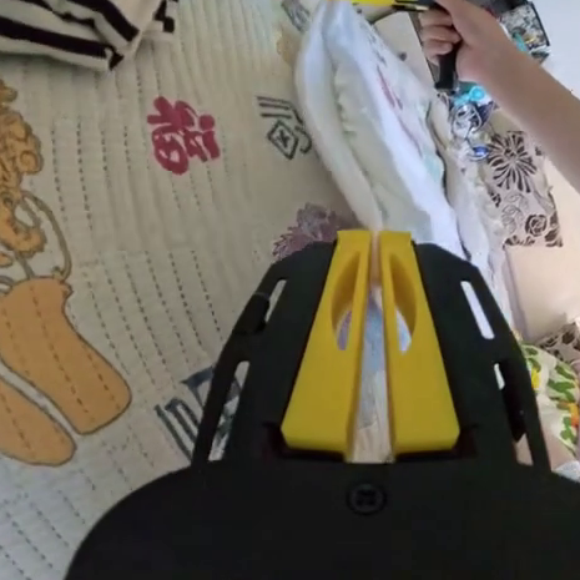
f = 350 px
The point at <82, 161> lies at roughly 16.5 centimeters from the camera.
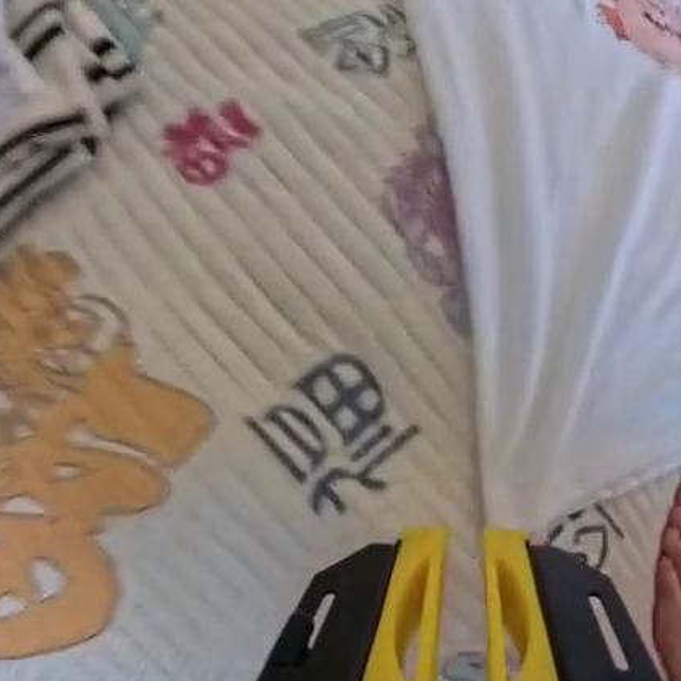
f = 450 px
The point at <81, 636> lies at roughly 18.0 centimeters from the camera.
